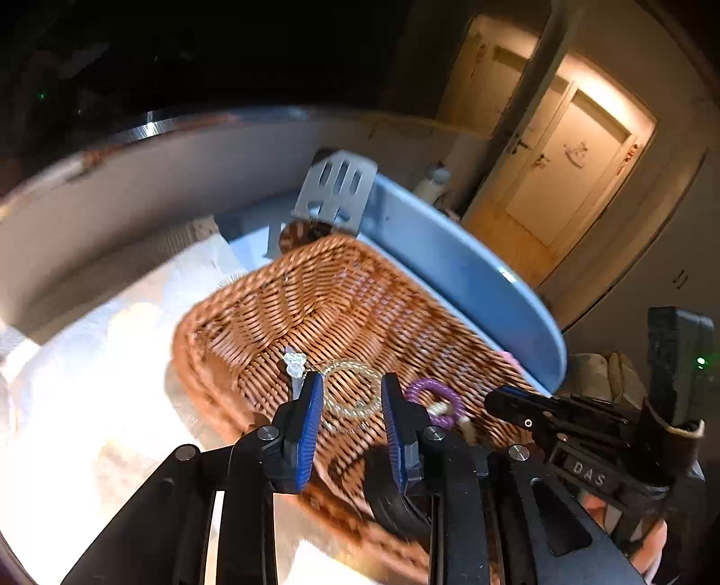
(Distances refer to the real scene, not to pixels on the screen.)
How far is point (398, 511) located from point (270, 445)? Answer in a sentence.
Point (398, 511) and point (270, 445) sit about 9 centimetres from each other.
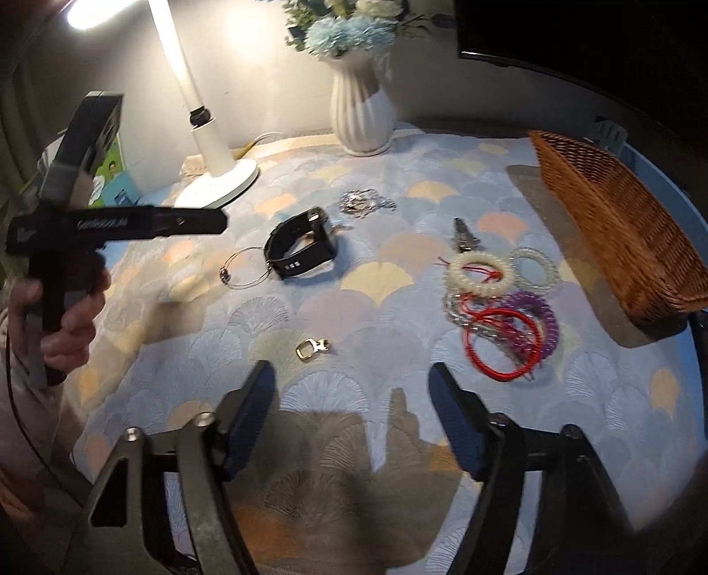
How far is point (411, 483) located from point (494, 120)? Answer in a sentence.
Point (411, 483) and point (494, 120) sit about 55 centimetres from each other.
